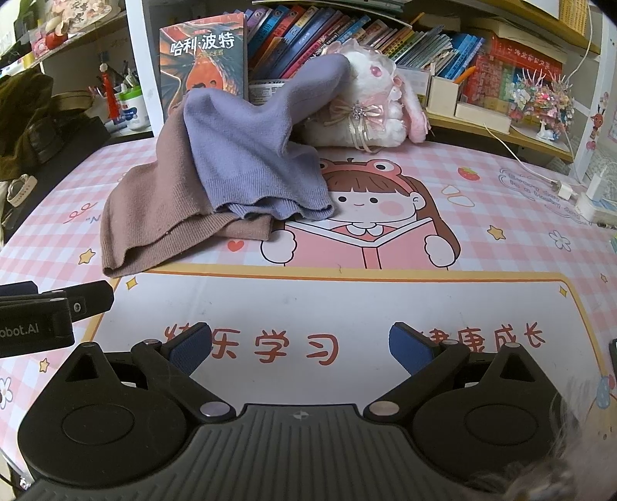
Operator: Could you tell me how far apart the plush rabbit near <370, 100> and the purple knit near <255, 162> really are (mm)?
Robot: 203 mm
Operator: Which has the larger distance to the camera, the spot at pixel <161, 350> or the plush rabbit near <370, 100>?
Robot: the plush rabbit near <370, 100>
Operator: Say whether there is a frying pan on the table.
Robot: No, there isn't.
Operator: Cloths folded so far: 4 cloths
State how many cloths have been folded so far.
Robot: 4 cloths
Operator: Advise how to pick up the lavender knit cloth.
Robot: Pinch a raised fold gently and lift slowly so the knit doesn't snag or stretch.
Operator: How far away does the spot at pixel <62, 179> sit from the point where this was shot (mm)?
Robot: 437 mm
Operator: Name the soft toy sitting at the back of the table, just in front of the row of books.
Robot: A plush rabbit
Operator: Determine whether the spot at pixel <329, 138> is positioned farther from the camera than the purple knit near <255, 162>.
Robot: yes
